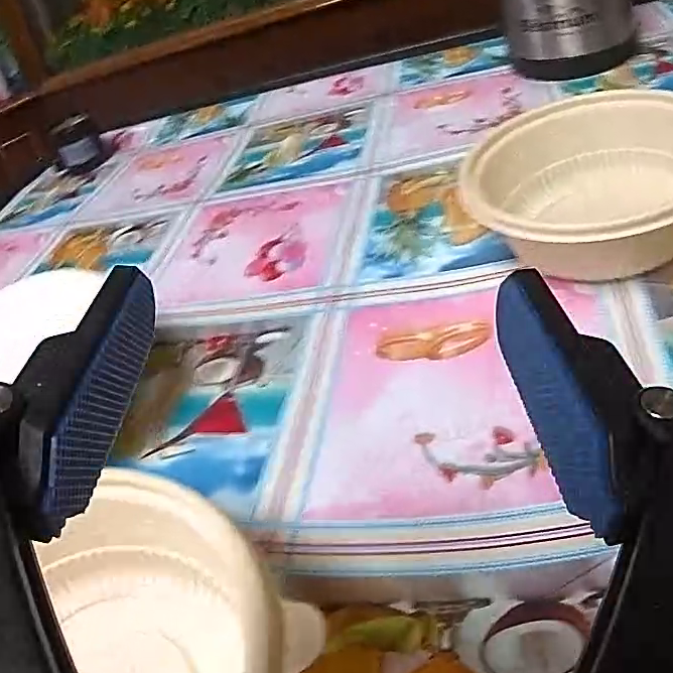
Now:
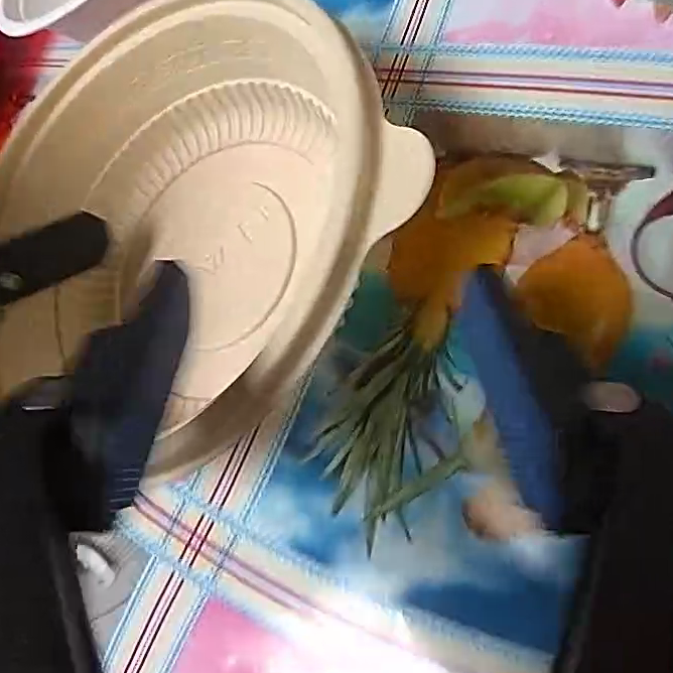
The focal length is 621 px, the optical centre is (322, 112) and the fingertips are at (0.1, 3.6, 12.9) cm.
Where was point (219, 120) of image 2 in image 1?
[101, 577]
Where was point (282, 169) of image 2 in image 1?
[170, 617]
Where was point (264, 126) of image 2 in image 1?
[146, 583]
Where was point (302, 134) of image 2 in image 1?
[185, 589]
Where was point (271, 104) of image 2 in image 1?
[151, 566]
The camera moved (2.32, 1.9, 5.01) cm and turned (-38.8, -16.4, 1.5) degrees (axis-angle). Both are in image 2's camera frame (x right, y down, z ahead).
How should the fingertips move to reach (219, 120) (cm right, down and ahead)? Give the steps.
Same point in image 1: (101, 577)
Lens distortion: too large to triangulate
Depth: about 20.2 cm
Right of the camera = (x - centre x) * depth / focal length = (219 - 322) * 20.2 / 621 = -3.4 cm
Down from the camera = (y - centre y) * depth / focal length = (120 - 112) * 20.2 / 621 = 0.3 cm
Offset = (right, down, depth) - fingertips = (-3.4, 0.3, 20.2) - (0.1, 3.6, 12.9) = (-3.5, -3.3, 7.3) cm
Is that point where the fingertips would close? no
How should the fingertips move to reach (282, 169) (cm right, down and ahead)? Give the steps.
Same point in image 1: (170, 617)
Lens distortion: too large to triangulate
Depth: about 18.5 cm
Right of the camera = (x - centre x) * depth / focal length = (282 - 322) * 18.5 / 621 = -1.2 cm
Down from the camera = (y - centre y) * depth / focal length = (169 - 112) * 18.5 / 621 = 1.7 cm
Offset = (right, down, depth) - fingertips = (-1.2, 1.7, 18.5) - (0.1, 3.6, 12.9) = (-1.3, -1.9, 5.6) cm
Is that point where the fingertips would close? no
